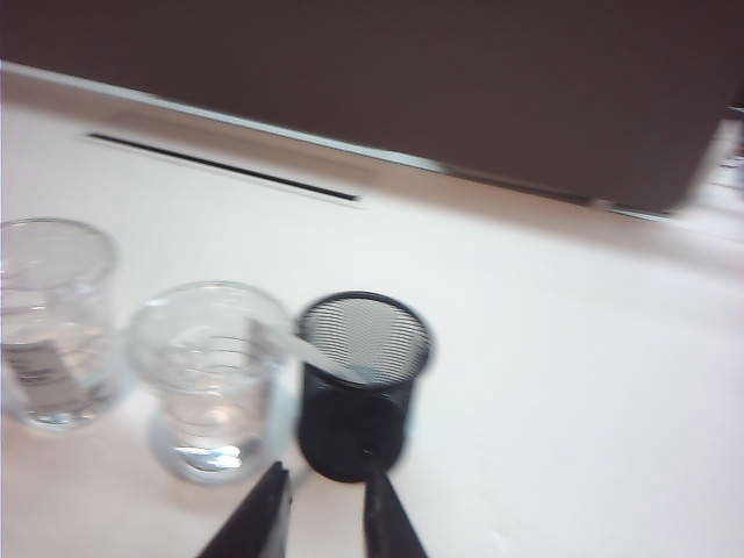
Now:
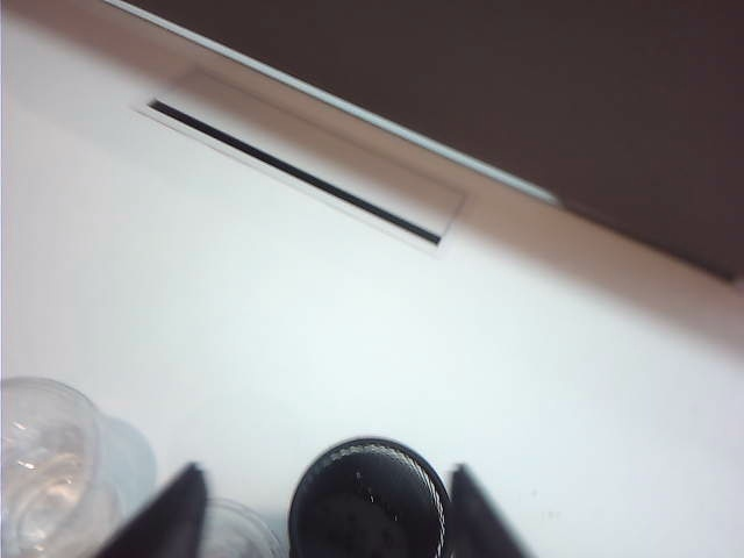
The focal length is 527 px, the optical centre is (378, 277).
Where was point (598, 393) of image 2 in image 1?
[502, 273]
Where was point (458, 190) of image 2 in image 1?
[364, 169]
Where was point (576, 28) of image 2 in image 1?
[422, 18]
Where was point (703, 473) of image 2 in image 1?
[595, 310]
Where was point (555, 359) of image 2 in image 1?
[464, 258]
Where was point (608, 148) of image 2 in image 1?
[468, 109]
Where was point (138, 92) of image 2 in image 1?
[75, 129]
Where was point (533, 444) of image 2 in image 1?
[459, 307]
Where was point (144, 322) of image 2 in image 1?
[111, 264]
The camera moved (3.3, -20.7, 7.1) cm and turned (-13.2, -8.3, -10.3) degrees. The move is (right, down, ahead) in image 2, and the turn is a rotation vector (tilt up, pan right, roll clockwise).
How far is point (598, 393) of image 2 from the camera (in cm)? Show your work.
Match in image 1: (502, 273)
Lens distortion: small
Without the rotation = (502, 273) rotated by (13.2, 8.3, 10.3) degrees = (600, 178)
Parallax in y = 178 − 393 = -215 px
Pixels from centre = 178 − 277 = -99 px
Depth = (focal length × move down − pixels from centre × move ahead) / parallax = (527 × (-20.7) − (-99) × 7.1) / (-215) = (-10908.9 − (-702.9)) / (-215) = -10206 / (-215) = 47.5 cm
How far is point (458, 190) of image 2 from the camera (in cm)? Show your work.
Match in image 1: (364, 169)
Lens distortion: small
Without the rotation = (364, 169) rotated by (13.2, 8.3, 10.3) degrees = (476, 39)
Parallax in y = 39 − 190 = -151 px
Pixels from centre = 39 − 277 = -238 px
Depth = (focal length × move down − pixels from centre × move ahead) / parallax = (527 × (-20.7) − (-238) × 7.1) / (-151) = (-10908.9 − (-1689.8)) / (-151) = -9219.1 / (-151) = 61.1 cm
